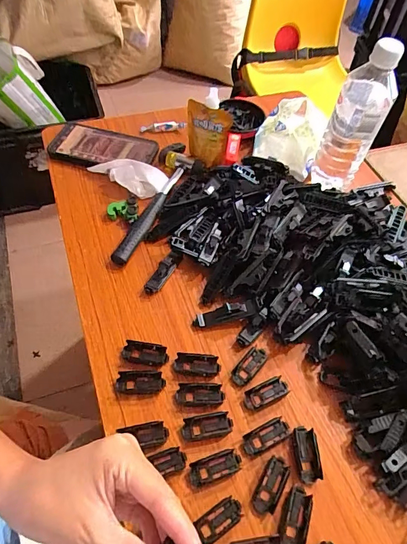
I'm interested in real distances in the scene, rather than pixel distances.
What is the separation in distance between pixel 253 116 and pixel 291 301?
0.385 m

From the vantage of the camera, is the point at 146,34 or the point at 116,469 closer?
the point at 116,469

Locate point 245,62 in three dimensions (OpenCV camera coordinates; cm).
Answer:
(12.8, -63.8, 117.4)

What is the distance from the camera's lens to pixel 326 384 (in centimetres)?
42.2

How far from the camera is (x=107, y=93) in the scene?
2030mm

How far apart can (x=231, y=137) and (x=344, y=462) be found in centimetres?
47.9

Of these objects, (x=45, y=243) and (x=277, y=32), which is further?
(x=45, y=243)

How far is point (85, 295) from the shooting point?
473 mm

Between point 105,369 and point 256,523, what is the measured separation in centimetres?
20.6

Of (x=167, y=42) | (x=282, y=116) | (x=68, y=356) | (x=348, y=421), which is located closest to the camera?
(x=348, y=421)

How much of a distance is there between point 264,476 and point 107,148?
0.515 metres

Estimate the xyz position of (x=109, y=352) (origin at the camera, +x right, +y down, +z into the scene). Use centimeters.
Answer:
(-10.4, 8.8, 42.5)

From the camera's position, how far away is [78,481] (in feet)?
0.708

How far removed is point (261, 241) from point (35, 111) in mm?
955

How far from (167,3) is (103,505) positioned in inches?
80.92

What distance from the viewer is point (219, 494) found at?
0.353 meters

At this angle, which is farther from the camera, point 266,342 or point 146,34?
point 146,34

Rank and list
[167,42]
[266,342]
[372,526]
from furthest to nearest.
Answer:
1. [167,42]
2. [266,342]
3. [372,526]

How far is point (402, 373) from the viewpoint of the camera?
0.385 metres

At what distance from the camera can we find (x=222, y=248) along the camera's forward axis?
498mm

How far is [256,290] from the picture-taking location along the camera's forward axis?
45.9 cm

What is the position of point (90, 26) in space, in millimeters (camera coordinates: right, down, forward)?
(-368, -802, 1257)

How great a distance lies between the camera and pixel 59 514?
0.681ft
